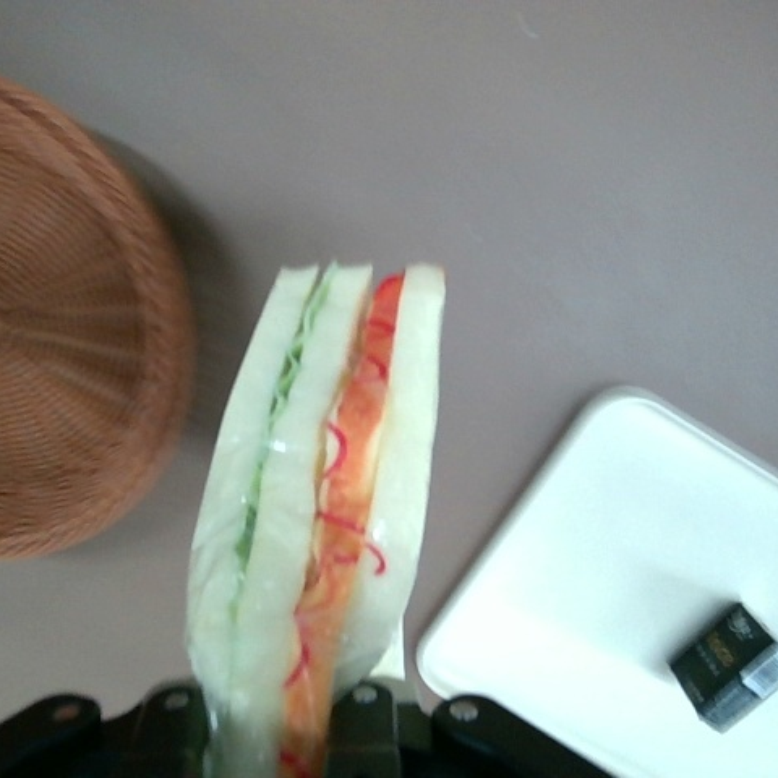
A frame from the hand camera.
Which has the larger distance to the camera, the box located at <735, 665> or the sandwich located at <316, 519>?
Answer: The box
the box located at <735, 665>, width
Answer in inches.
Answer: 2.7 inches
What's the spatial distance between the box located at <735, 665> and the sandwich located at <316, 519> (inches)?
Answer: 16.5 inches
